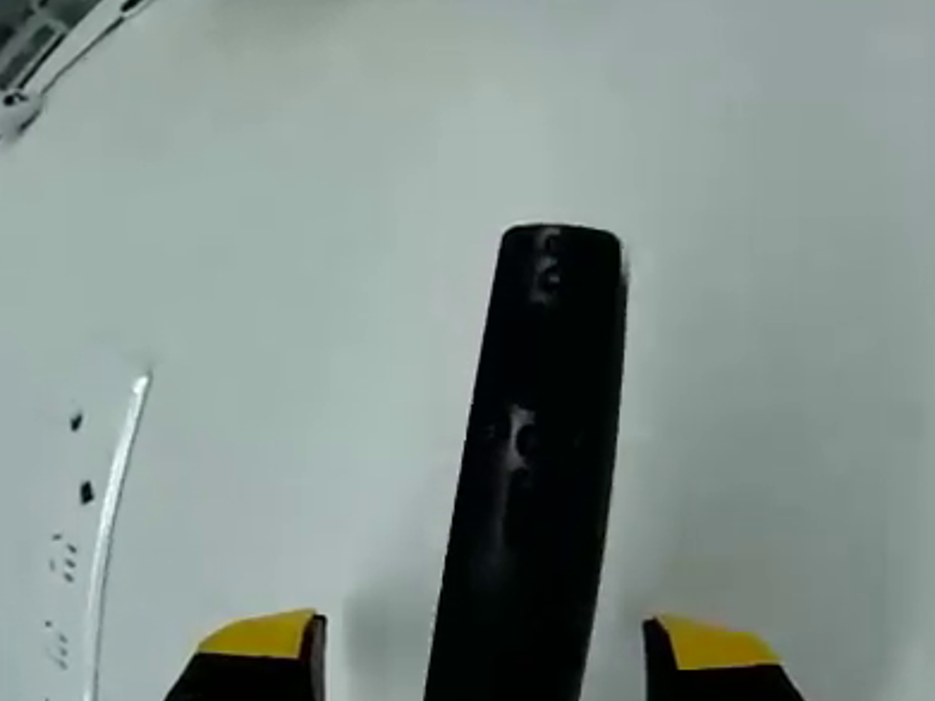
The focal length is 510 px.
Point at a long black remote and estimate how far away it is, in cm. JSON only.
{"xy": [539, 458], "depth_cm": 13.8}
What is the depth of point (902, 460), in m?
0.133
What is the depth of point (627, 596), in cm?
13.6
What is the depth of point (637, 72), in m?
0.205
